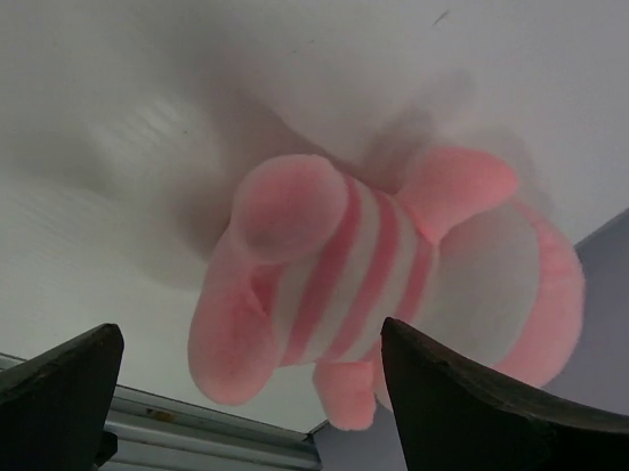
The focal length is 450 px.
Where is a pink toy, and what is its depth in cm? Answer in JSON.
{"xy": [323, 256], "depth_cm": 16.1}
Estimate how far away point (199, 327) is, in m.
0.173
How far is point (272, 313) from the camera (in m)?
0.170
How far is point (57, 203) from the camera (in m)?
0.179
